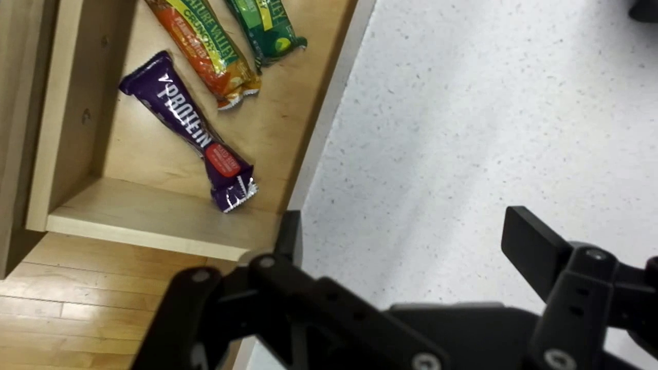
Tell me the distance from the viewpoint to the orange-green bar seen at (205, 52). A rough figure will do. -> About 31 centimetres
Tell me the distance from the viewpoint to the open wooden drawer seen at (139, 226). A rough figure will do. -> About 29 centimetres
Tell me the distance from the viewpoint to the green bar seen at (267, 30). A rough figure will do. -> About 32 centimetres
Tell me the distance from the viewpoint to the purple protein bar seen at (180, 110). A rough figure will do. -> About 32 centimetres
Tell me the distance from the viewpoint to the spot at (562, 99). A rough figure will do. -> About 26 centimetres
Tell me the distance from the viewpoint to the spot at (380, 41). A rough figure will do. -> About 22 centimetres
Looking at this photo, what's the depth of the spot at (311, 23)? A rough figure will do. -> About 35 centimetres
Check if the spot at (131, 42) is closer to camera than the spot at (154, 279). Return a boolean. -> True
